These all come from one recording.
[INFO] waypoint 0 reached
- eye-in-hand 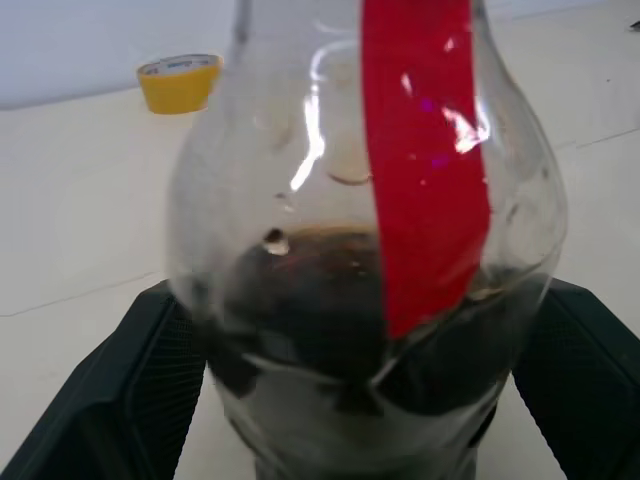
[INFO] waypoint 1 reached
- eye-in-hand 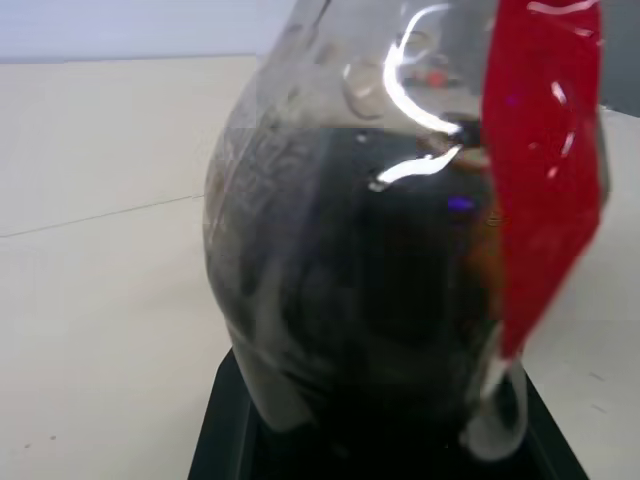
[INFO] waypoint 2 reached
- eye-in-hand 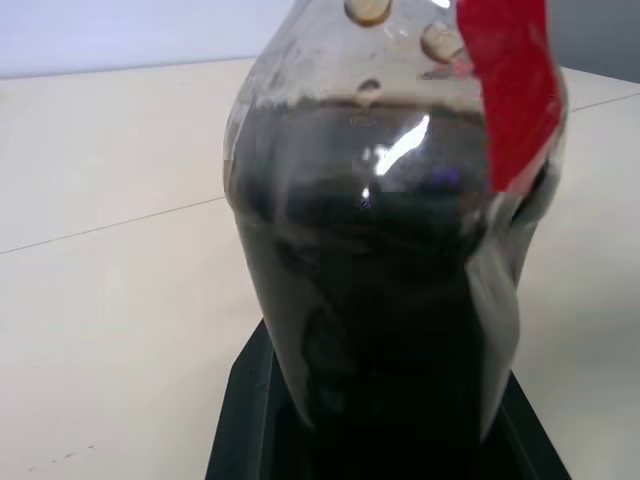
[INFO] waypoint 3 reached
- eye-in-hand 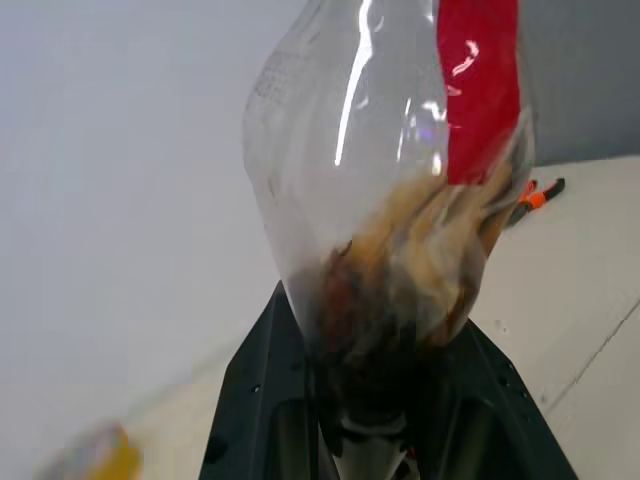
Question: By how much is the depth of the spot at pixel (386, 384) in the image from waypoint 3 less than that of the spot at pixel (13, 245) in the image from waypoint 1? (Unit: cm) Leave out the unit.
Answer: 15.6

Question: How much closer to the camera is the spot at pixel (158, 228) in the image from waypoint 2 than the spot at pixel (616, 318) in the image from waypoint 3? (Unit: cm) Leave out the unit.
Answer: 9.1

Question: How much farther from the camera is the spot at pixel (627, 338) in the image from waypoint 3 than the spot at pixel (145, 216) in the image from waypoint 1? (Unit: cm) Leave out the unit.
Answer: 5.3

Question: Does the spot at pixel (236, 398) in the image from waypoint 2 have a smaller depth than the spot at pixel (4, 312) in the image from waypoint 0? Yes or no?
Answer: Yes

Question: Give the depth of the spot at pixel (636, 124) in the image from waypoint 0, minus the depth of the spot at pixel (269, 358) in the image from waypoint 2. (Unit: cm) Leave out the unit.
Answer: 22.8

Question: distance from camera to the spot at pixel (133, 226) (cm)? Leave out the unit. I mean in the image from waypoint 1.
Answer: 24.3

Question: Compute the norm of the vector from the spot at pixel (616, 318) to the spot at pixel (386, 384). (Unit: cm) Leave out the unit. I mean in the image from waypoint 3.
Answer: 35.9

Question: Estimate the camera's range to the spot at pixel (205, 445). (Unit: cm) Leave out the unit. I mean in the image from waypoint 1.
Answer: 5.9

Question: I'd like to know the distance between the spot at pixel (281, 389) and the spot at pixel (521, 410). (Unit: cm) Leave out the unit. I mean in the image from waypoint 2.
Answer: 4.2

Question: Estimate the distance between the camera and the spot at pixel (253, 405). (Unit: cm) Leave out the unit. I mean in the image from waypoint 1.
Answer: 6.4

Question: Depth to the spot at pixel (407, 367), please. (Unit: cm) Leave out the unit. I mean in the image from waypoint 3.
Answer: 6.3

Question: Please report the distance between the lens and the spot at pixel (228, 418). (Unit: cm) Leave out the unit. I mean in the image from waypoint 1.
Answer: 6.2

